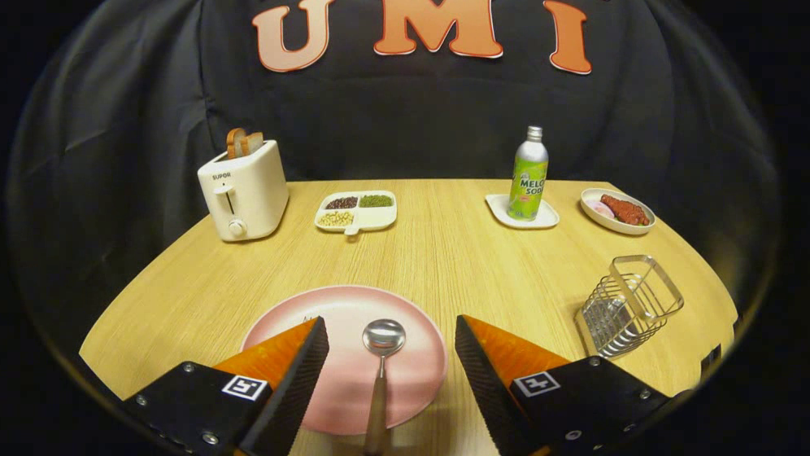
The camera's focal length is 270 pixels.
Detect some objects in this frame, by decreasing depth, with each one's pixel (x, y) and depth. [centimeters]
white divided tray: [376, 218], 48.6 cm
bread slice: [235, 136], 44.9 cm
white toaster: [246, 197], 41.4 cm
green soda bottle: [531, 160], 40.0 cm
pink plate: [339, 403], 17.5 cm

